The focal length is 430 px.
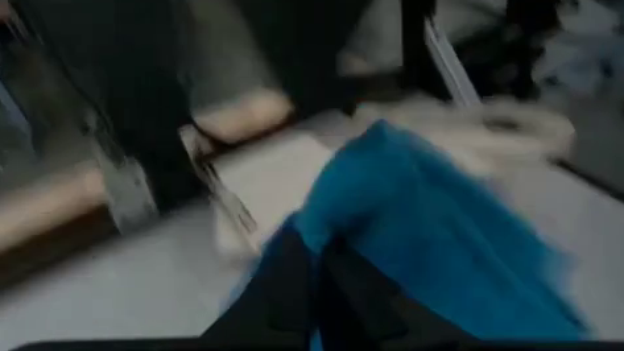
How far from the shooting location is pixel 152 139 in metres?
0.47

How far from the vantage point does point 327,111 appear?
1.877ft

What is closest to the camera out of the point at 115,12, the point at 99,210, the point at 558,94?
the point at 115,12

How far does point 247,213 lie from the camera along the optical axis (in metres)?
0.44

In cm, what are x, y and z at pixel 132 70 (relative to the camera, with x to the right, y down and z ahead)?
(-17.9, -10.5, 41.6)

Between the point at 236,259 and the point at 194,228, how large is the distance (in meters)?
0.08

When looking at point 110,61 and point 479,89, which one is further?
point 479,89

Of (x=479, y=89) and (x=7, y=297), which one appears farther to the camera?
(x=479, y=89)

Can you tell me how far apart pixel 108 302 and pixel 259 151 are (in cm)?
23.8

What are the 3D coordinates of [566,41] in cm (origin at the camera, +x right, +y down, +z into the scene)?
(106.8, -56.4, 185.9)

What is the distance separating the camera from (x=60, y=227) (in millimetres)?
527

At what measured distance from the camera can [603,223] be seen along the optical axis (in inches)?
15.61

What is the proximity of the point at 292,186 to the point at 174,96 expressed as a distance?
0.16 metres

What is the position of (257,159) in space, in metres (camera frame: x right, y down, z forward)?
(-0.065, -0.020, 0.507)

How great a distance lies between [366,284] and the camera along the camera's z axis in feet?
0.25

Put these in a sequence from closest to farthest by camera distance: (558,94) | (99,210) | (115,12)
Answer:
(115,12) < (99,210) < (558,94)

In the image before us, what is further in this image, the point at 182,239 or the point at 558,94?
the point at 558,94

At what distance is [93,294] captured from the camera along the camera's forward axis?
1.431ft

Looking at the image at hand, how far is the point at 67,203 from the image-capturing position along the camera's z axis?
1.844 ft

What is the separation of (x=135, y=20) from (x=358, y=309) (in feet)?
1.32

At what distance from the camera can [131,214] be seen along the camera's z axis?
50.8cm

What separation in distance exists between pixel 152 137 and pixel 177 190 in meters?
0.08

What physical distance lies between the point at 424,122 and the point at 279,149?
0.589ft
